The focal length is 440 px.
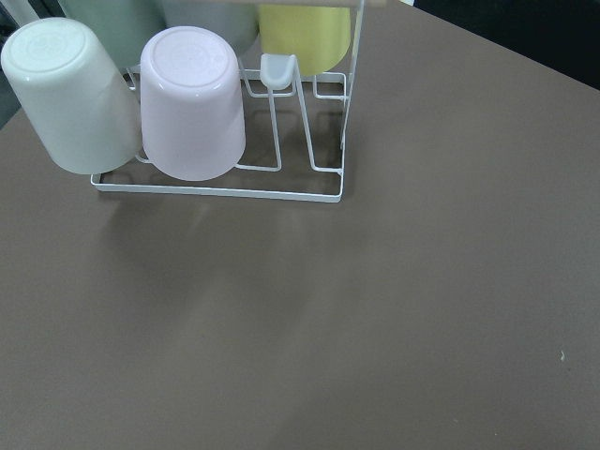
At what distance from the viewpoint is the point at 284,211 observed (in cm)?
39.7

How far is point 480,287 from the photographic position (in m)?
0.375

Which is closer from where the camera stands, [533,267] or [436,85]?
[533,267]

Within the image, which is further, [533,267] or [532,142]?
[532,142]

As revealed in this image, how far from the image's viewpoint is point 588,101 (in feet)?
1.410

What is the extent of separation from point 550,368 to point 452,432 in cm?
9.7

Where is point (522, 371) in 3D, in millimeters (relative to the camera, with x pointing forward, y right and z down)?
(354, 181, 117)

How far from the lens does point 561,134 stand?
0.419 metres

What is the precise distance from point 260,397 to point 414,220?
0.661ft

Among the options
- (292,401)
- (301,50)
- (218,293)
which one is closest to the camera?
(301,50)

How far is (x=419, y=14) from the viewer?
1.518 feet

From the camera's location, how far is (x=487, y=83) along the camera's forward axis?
436 millimetres

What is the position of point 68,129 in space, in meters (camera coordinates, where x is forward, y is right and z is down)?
(0.280, -0.149, -0.063)

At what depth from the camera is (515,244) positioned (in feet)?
1.268

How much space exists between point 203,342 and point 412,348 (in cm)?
17.3

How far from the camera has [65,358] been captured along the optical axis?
358 millimetres

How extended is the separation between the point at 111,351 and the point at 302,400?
0.532 ft

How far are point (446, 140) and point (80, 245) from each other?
13.84 inches

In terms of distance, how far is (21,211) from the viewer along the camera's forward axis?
397mm

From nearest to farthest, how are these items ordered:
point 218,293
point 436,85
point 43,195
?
1. point 218,293
2. point 43,195
3. point 436,85

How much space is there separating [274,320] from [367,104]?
0.227 m

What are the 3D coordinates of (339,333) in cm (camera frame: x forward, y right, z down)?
(36.4, 3.3, 8.8)
